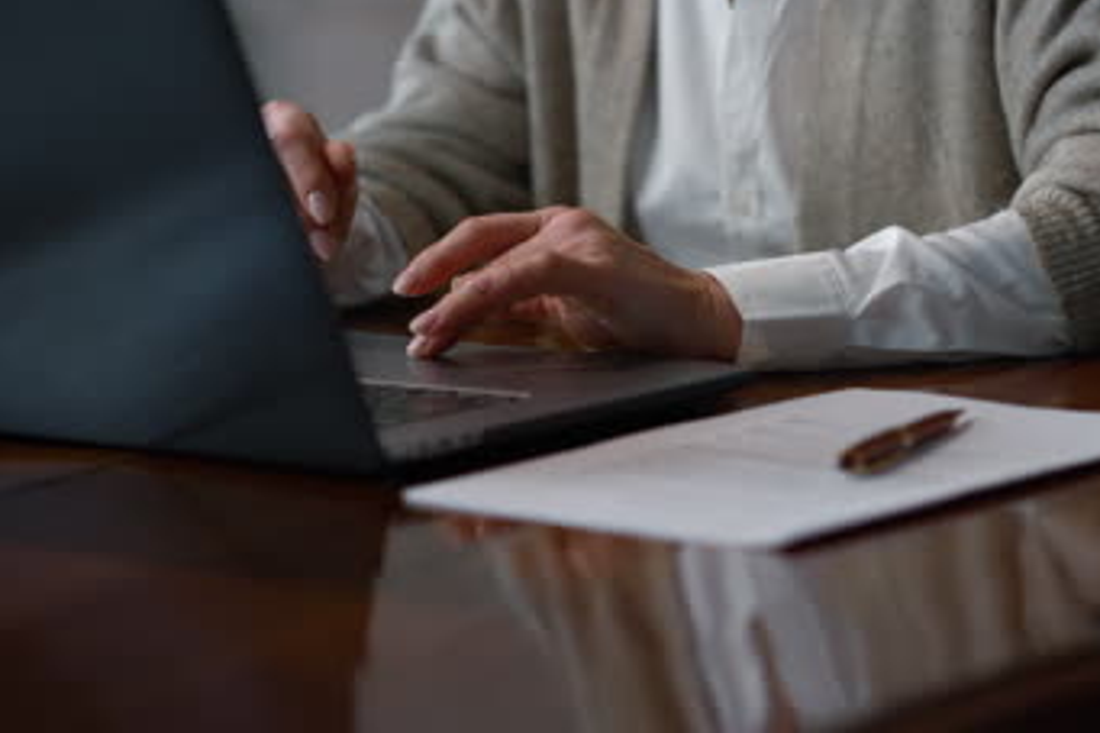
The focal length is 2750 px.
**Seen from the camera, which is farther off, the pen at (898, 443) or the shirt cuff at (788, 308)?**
The shirt cuff.

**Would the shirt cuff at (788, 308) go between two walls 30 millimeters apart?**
Nope.

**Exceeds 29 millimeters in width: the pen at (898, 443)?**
Nope.

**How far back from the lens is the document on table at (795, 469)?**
1075 millimeters.

